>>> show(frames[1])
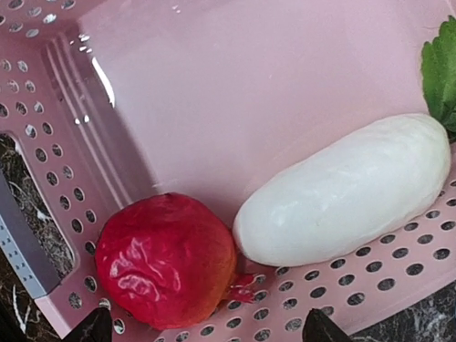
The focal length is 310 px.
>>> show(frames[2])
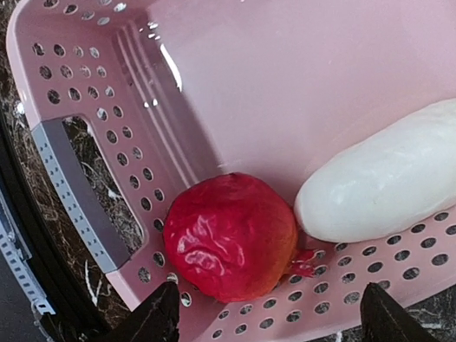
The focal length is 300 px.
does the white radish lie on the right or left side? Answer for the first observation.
right

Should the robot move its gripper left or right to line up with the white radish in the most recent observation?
right

